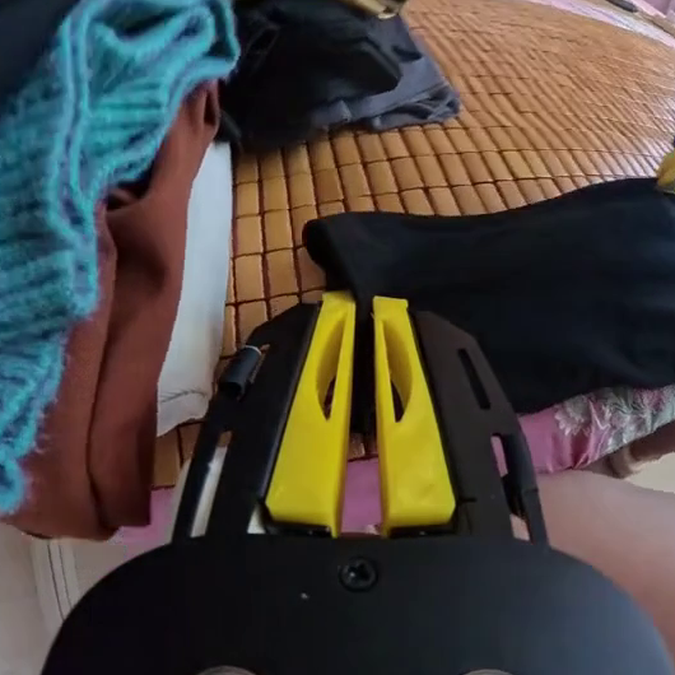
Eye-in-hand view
camera to the bamboo mat at (532, 102) distance pls
(Unit: inches) Roughly is fine. Answer in JSON. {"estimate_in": 15}
What's the z-distance of pixel (259, 291) from the camera in inches? Roughly is fine. Answer in JSON. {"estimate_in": 11}
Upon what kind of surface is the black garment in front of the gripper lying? A brown tiled mat
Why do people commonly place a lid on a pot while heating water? A lid retains heat and helps the water boil sooner.
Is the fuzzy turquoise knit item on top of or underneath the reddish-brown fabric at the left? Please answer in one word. Above
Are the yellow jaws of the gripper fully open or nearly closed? The yellow jaws are nearly closed, with a narrow gap between their tips.
Quick check: how far is pixel (237, 596) from the bamboo mat at (532, 102) in inches? Roughly is fine. Answer in JSON. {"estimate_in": 23}
Find the depth of pixel (250, 306). (Unit: inches) Roughly is fine. Answer in JSON. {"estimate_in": 11}
